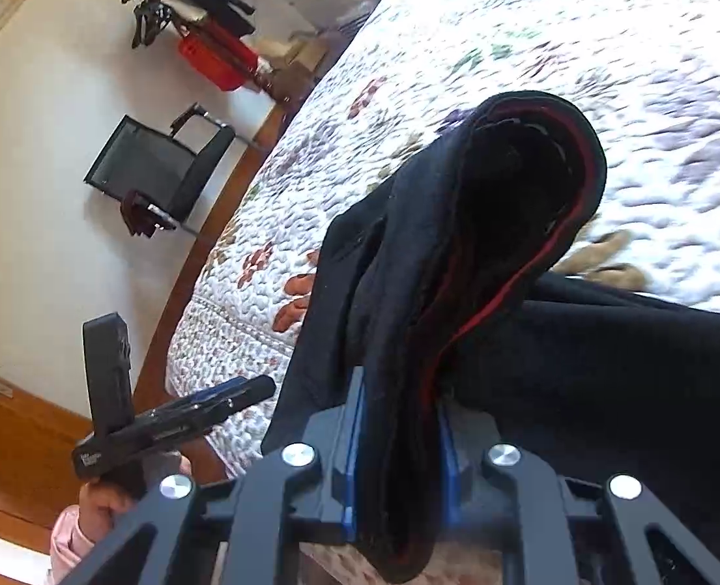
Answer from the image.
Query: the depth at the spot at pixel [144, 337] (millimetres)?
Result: approximately 2025 mm
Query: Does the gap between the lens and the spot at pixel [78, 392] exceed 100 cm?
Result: yes
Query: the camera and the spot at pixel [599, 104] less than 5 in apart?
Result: no
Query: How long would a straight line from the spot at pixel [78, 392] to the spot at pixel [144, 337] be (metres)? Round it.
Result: approximately 0.54 m
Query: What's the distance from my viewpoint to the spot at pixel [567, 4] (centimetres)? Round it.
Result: approximately 38 cm
